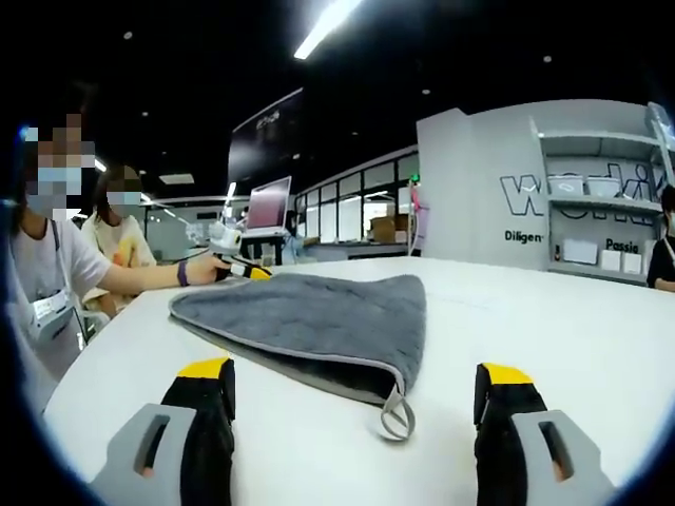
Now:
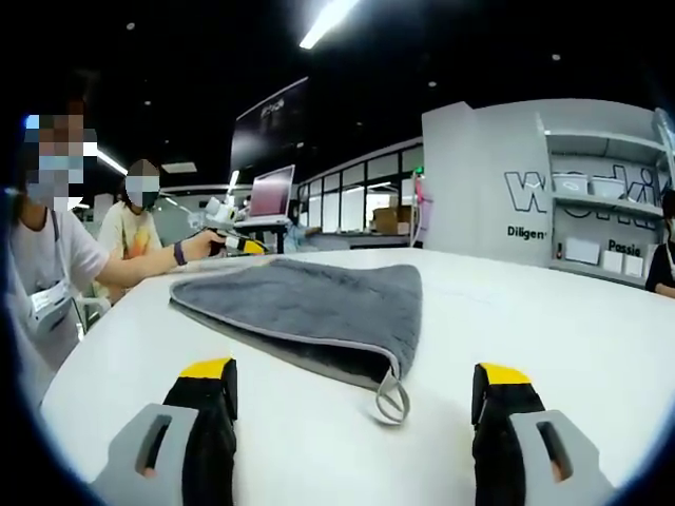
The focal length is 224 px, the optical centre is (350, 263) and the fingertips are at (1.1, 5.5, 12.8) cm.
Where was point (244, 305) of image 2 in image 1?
[245, 319]
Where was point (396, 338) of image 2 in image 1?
[400, 352]
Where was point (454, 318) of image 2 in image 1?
[453, 327]
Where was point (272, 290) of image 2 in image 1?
[274, 304]
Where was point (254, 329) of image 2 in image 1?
[255, 345]
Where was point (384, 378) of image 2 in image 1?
[389, 396]
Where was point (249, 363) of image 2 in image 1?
[251, 377]
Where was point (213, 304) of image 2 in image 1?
[214, 318]
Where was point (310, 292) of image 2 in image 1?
[312, 306]
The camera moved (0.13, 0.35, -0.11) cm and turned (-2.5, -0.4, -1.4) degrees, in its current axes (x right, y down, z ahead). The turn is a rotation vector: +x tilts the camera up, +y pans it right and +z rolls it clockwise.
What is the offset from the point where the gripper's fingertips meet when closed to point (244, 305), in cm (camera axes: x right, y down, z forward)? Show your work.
Match in image 1: (245, 319)
Lens distortion: small
With the camera's turn undone = (245, 319) rotated by (2.5, 0.4, 1.4) degrees = (247, 306)
Disparity in x = 247 - 244 = 3 px, too small to triangulate
Depth by eye ≈ 23.1 cm
Right of the camera ≈ -12.1 cm
Down from the camera ≈ 4.7 cm
Offset = (right, down, depth) - fingertips = (-12.1, 4.7, 23.1) - (1.1, 5.5, 12.8) = (-13.2, -0.8, 10.3) cm
Between the fingers? no
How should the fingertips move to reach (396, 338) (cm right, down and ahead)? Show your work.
Match in image 1: (400, 352)
Lens distortion: small
With the camera's turn undone = (400, 352) rotated by (2.5, 0.4, 1.4) degrees = (399, 342)
Disparity in y = 342 - 338 = 4 px, too small to triangulate
Depth by eye ≈ 16.3 cm
Right of the camera ≈ 3.5 cm
Down from the camera ≈ 5.8 cm
Offset = (right, down, depth) - fingertips = (3.5, 5.8, 16.3) - (1.1, 5.5, 12.8) = (2.4, 0.3, 3.5) cm
Between the fingers? no
